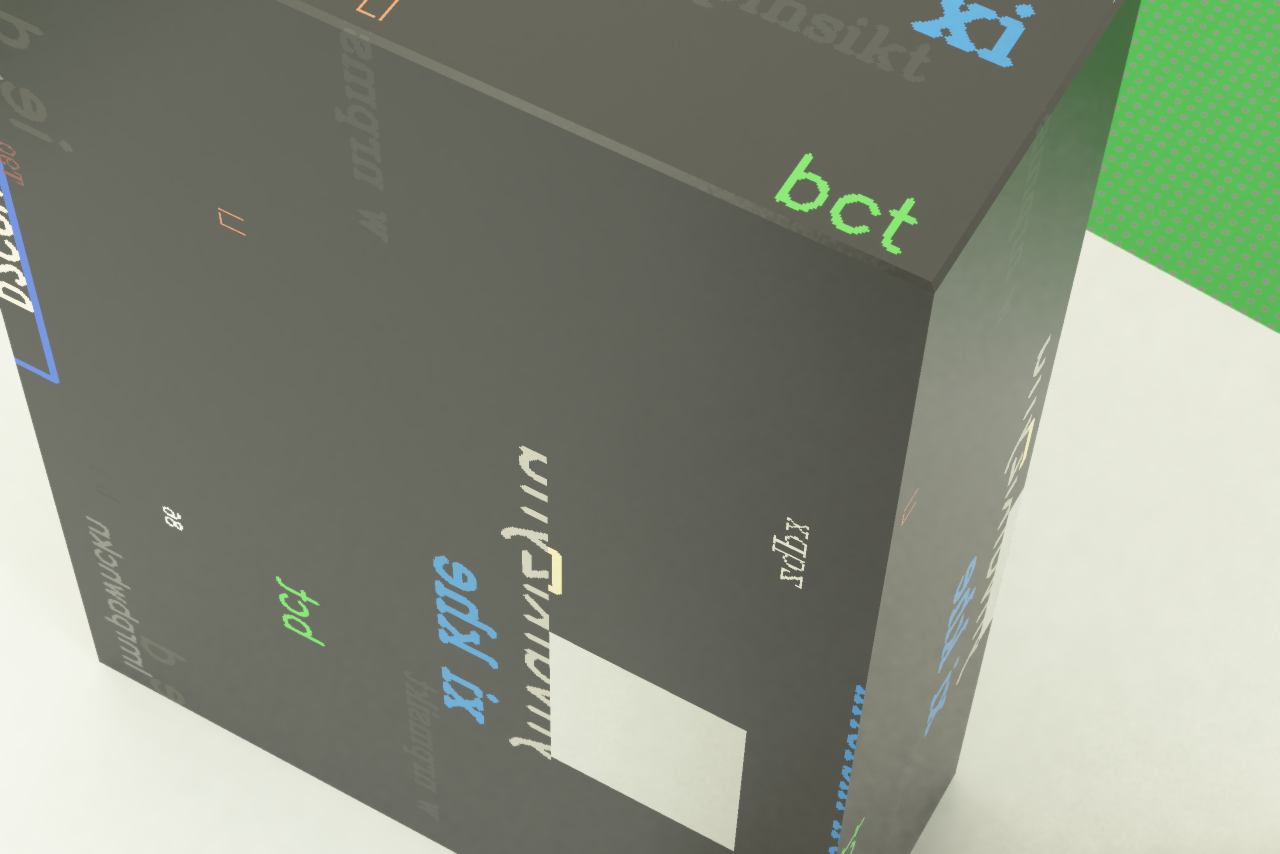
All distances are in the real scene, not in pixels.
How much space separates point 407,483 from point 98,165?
64 mm

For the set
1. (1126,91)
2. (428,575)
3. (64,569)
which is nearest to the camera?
(428,575)

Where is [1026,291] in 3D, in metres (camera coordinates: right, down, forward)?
(0.050, -0.018, 0.356)

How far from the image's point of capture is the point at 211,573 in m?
0.460

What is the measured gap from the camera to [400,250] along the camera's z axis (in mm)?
355

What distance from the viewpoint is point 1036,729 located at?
1.683 ft

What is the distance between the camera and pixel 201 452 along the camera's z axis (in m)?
0.428

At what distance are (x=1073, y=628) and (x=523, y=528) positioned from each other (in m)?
0.169

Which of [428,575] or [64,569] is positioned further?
[64,569]

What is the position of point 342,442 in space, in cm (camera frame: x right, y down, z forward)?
(-4.4, 0.2, 40.2)

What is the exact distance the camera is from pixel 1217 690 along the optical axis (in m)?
0.519

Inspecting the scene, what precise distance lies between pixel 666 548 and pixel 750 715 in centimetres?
3.6

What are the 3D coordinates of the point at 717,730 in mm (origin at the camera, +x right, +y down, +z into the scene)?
(12, 45, 407)

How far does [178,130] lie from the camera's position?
1.185ft

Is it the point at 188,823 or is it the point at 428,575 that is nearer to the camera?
the point at 428,575

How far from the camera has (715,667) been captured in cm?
39.3

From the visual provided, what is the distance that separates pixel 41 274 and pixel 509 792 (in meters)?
0.120

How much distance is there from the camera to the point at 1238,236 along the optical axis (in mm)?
1604

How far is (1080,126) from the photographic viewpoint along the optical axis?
0.340 meters

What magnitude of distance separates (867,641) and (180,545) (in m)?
0.142

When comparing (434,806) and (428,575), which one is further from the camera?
(434,806)

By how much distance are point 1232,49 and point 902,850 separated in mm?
1285

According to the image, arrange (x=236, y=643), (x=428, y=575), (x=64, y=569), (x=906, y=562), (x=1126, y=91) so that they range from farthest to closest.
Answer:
(x=1126, y=91) → (x=64, y=569) → (x=236, y=643) → (x=428, y=575) → (x=906, y=562)
